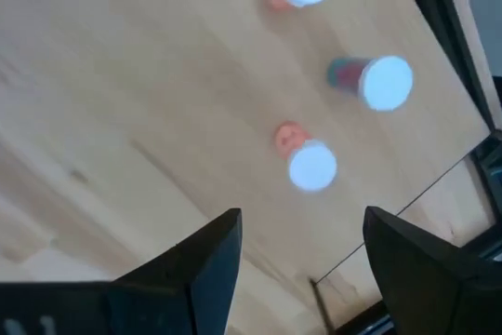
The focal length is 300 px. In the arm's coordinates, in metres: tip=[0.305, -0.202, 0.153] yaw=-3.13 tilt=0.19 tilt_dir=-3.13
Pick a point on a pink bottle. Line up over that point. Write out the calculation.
Pink bottle: pixel (311, 167)
Where the gripper would land: (260, 139)
Gap right in the picture ≈ 0.019 m
Gap up in the picture ≈ 0.001 m
Picture right, in the arm's axes = (cos(yaw), sin(yaw)) = (cos(-3.13), sin(-3.13)) = (-1.000, -0.012)
Picture up, in the arm's axes = (-sin(yaw), cos(yaw)) = (0.012, -1.000)
Move = gap right × picture right + gap up × picture up = 0.019 × (-1.000, -0.012) + 0.001 × (0.012, -1.000) = (-0.019, -0.001) m
Target = tip + move = (0.305, -0.202) + (-0.019, -0.001) = (0.286, -0.203) m
Distance to move = √((-0.019)² + (-0.001)²) = 0.019 m
Lined up to begin with (within 0.02 m)? 0.019 < 0.02, so yes
